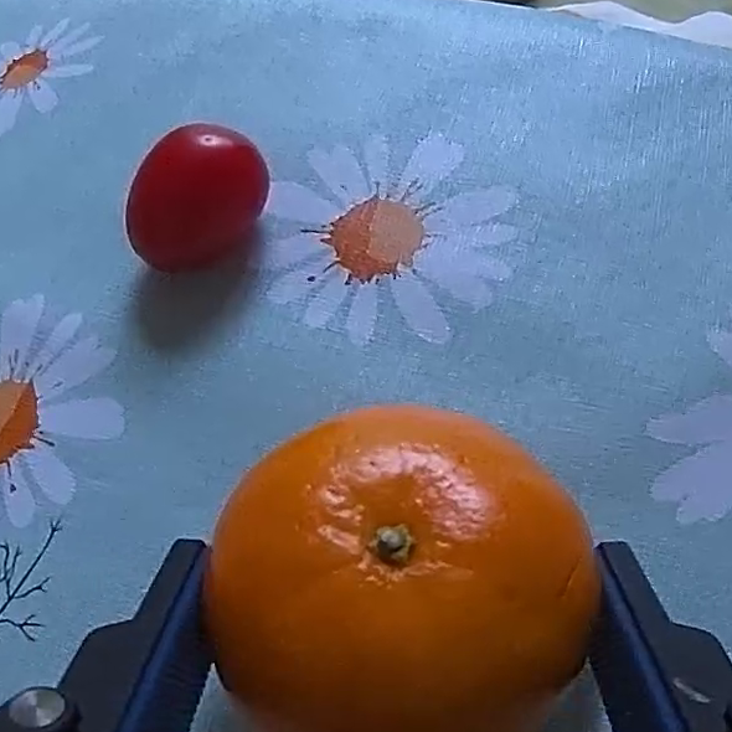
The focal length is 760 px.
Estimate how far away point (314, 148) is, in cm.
18.6
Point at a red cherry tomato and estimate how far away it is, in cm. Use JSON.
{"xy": [196, 200], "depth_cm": 15.6}
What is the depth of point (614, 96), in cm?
18.4
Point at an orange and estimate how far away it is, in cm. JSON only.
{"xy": [403, 586], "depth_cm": 9.2}
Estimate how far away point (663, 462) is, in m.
0.140
